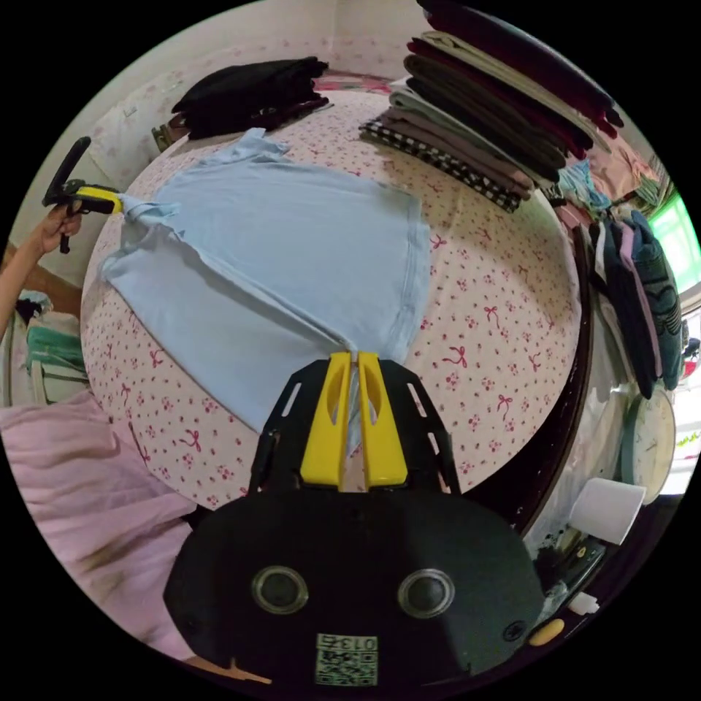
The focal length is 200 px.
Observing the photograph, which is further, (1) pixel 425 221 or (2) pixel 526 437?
(1) pixel 425 221

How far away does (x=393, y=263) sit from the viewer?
22.8 cm

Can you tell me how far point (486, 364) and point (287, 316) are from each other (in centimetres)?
23.7

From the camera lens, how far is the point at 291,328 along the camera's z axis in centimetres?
20.4

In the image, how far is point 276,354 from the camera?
0.650 feet

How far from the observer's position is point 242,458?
17.8 centimetres

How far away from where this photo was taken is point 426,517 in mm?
42

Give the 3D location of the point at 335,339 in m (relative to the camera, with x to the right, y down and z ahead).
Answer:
(-0.016, -0.016, 0.200)

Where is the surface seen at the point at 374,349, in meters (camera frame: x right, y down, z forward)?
(0.024, -0.007, 0.207)

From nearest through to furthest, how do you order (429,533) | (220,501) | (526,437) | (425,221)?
1. (429,533)
2. (220,501)
3. (526,437)
4. (425,221)

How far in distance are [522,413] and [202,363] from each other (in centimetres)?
39.9

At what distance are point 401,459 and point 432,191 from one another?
0.389 meters

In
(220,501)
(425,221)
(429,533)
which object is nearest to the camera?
(429,533)

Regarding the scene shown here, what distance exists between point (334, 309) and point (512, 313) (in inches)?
9.65

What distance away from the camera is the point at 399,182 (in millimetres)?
260

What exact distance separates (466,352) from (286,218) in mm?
287

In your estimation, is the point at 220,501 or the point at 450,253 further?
the point at 450,253

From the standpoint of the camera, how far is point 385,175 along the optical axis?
0.858 ft

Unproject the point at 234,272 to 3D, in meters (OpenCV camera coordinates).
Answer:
(-0.141, -0.101, 0.211)

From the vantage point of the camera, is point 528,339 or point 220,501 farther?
point 528,339

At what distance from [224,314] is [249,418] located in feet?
0.389

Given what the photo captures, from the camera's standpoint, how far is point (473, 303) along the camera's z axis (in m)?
0.228

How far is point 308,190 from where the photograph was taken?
0.244 m
